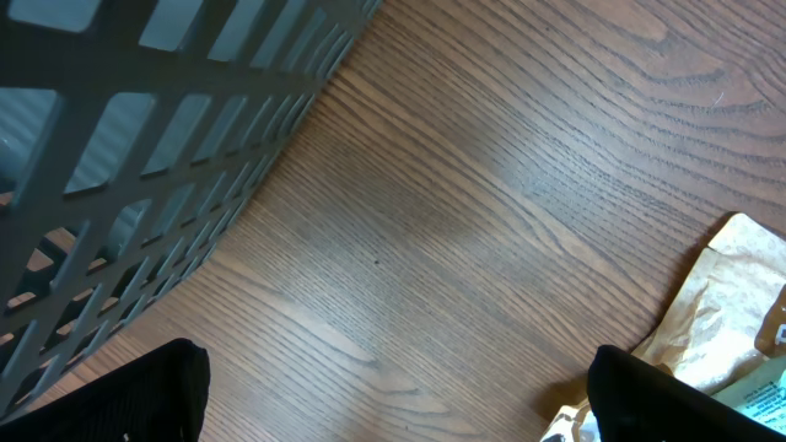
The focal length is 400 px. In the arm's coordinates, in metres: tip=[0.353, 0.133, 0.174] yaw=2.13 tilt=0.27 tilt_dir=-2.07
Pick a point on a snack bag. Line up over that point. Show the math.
Snack bag: pixel (731, 308)
Where the gripper would land: (429, 213)
Error right in the picture ≈ 0.182 m
Error up in the picture ≈ -0.045 m
Picture right, in the arm's axes = (cos(yaw), sin(yaw)) = (cos(2.13), sin(2.13)) = (-0.531, 0.848)
Picture up, in the arm's axes = (-sin(yaw), cos(yaw)) = (-0.848, -0.531)
Move = error right · picture right + error up · picture up = 0.182 · (-0.531, 0.848) + (-0.045) · (-0.848, -0.531) = (-0.058, 0.178) m
Goal = tip + move = (0.353, 0.133) + (-0.058, 0.178) = (0.295, 0.311) m
Length of the move = √((-0.058)² + 0.178²) = 0.187 m
Lined up before the move (within 0.02 m)? 0.187 ≥ 0.02, so no
